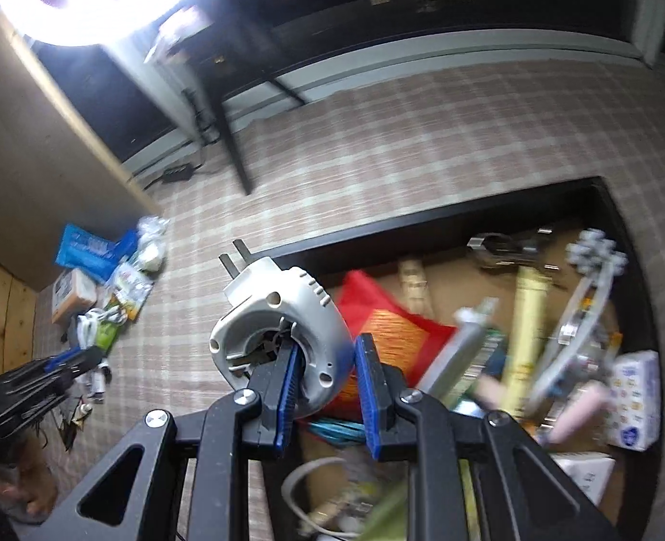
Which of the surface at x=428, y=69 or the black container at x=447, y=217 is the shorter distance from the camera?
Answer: Of the surface at x=428, y=69 and the black container at x=447, y=217, the camera is closer to the black container at x=447, y=217.
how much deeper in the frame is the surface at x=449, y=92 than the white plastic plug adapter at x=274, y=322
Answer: The offset in depth of the surface at x=449, y=92 relative to the white plastic plug adapter at x=274, y=322 is 172mm.
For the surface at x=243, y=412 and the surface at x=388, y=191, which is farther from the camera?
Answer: For the surface at x=243, y=412 versus the surface at x=388, y=191, the deeper object is the surface at x=388, y=191.
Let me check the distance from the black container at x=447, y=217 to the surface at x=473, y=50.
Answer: The vector from the black container at x=447, y=217 to the surface at x=473, y=50 has a length of 305mm.
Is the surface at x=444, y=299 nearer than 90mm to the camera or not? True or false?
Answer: false
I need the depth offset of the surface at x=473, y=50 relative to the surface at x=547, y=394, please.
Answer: The difference in camera distance, the surface at x=473, y=50 minus the surface at x=547, y=394, is 150mm.
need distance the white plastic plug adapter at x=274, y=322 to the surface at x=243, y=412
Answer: The segment joining the white plastic plug adapter at x=274, y=322 and the surface at x=243, y=412 has a length of 43mm.
